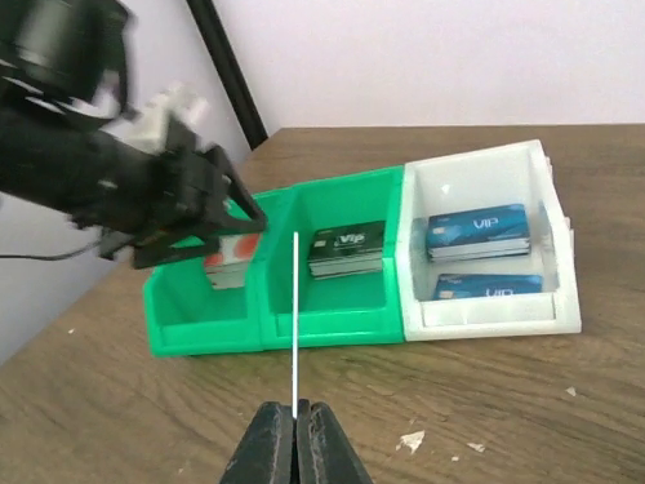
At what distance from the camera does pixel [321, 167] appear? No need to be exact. The camera is 29 inches from pixel [321, 167].
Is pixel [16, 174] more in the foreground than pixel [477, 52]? yes
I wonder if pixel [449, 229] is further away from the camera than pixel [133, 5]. no
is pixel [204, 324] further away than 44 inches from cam no
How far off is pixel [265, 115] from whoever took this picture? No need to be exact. Pixel [265, 115] sits about 36 inches away.
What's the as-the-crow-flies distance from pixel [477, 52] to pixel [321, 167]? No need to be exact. That's roughly 10 inches.
